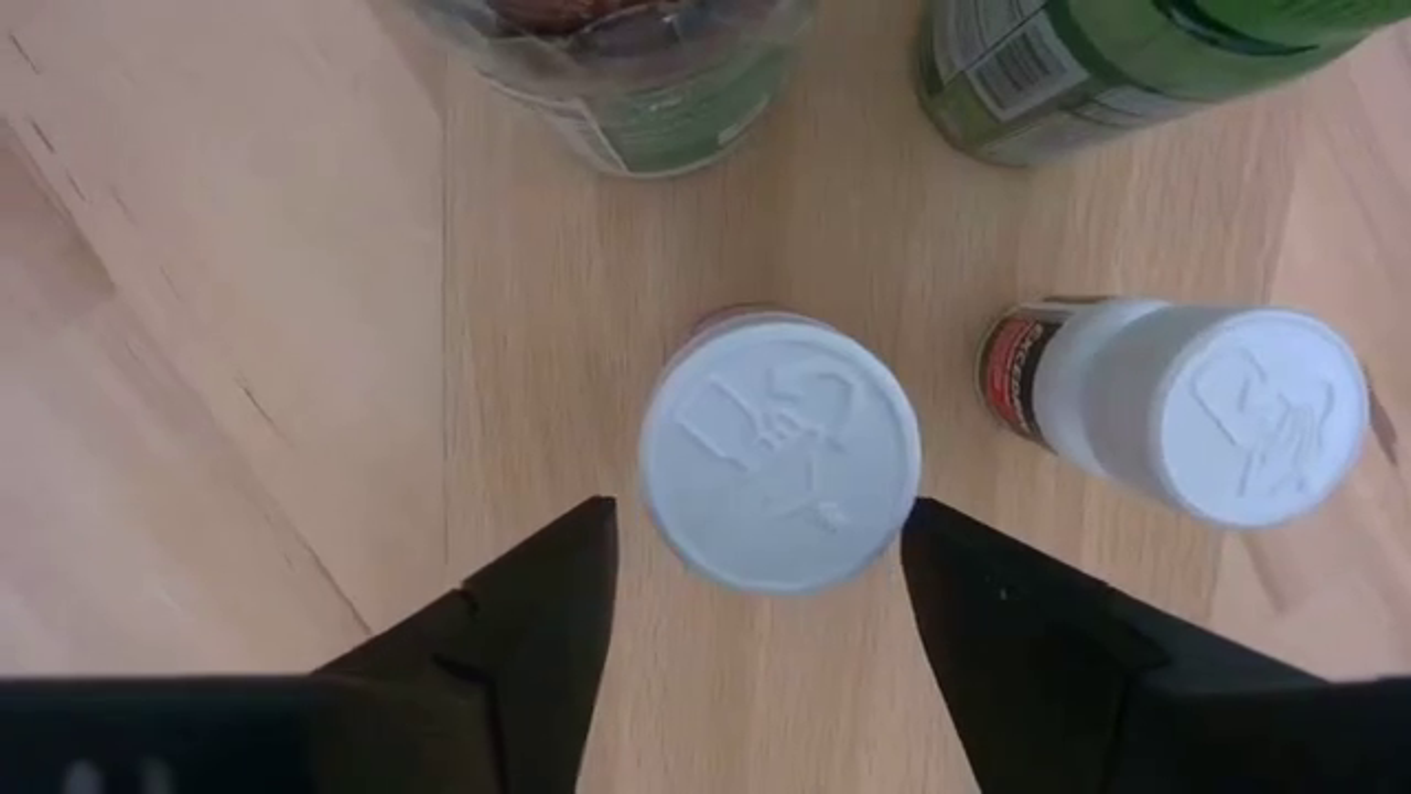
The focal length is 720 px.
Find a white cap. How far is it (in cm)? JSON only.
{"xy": [781, 437], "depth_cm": 9.5}
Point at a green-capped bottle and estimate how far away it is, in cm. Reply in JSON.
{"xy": [1046, 73], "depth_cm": 11.4}
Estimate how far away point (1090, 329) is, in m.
0.128
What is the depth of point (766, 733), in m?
0.185
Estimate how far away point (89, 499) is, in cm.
22.4
